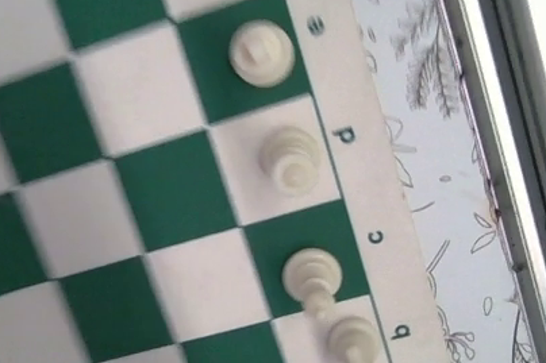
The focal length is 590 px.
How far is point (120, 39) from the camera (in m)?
0.20
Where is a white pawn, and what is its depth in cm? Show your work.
Pixel: (262, 56)
Opposite edges: (237, 29), (285, 77)
Apparent span = √((285 − 237)² + (77 − 29)²) = 68 px
True span ≈ 2.2 cm
Distance = focal length × true span / apparent span = 590 × 2.2 / 68 = 19.1 cm
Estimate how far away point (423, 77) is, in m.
0.19
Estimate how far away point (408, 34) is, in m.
0.19
